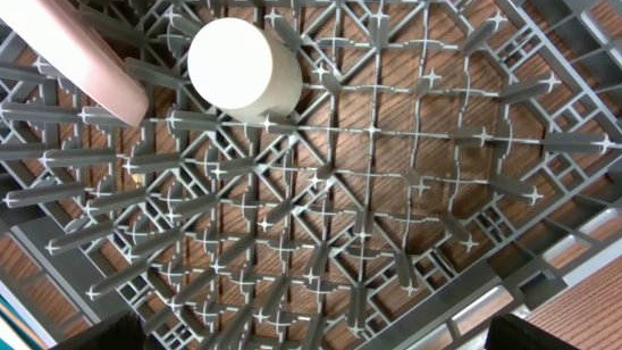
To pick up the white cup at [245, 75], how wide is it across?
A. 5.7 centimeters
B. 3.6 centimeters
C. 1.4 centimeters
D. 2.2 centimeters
A
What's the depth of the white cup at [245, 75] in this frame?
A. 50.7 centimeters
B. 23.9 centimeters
B
